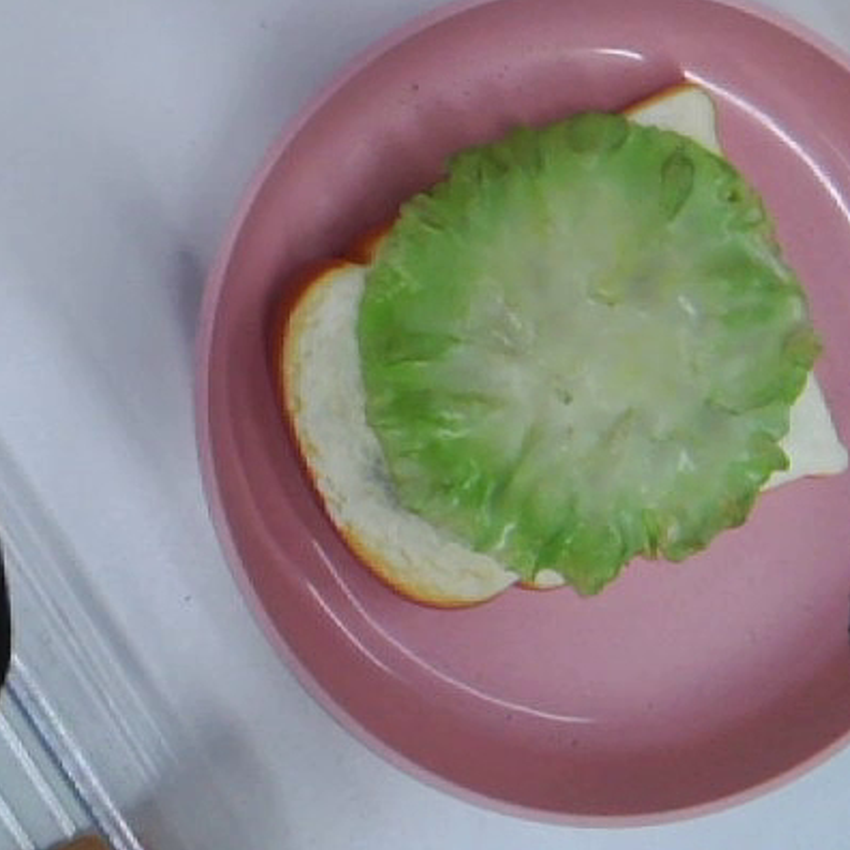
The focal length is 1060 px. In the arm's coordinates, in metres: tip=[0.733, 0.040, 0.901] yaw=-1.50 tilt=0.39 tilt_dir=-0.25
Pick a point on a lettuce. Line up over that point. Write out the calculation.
Lettuce: at (587, 335)
Going straight down, the gripper lands at: (346, 422)
Gap right in the picture ≈ 0.058 m
Gap up in the picture ≈ 0.022 m
Picture right, in the arm's axes = (cos(yaw), sin(yaw)) = (cos(-1.50), sin(-1.50)) = (0.071, -0.997)
Picture up, in the arm's axes = (-sin(yaw), cos(yaw)) = (0.997, 0.071)
Move = gap right × picture right + gap up × picture up = 0.058 × (0.071, -0.997) + 0.022 × (0.997, 0.071) = (0.026, -0.056) m
New position = tip + move = (0.733, 0.040) + (0.026, -0.056) = (0.759, -0.016) m
Length of the move = √(0.026² + (-0.056)²) = 0.062 m
Lined up before the move (within 0.02 m)? 0.062 ≥ 0.02, so no
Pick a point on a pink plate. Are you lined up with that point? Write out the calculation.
Pink plate: at (666, 696)
Going straight down, the gripper lands at: (346, 422)
Gap right in the picture ≈ 0.089 m
Gap up in the picture ≈ -0.076 m
Picture right, in the arm's axes = (cos(yaw), sin(yaw)) = (cos(-1.50), sin(-1.50)) = (0.071, -0.997)
Picture up, in the arm's axes = (-sin(yaw), cos(yaw)) = (0.997, 0.071)
Move = gap right × picture right + gap up × picture up = 0.089 × (0.071, -0.997) + (-0.076) × (0.997, 0.071) = (-0.069, -0.094) m
New position = tip + move = (0.733, 0.040) + (-0.069, -0.094) = (0.664, -0.054) m
Length of the move = √((-0.069)² + (-0.094)²) = 0.117 m
Lined up (within 0.02 m)? 0.117 ≥ 0.02, so no
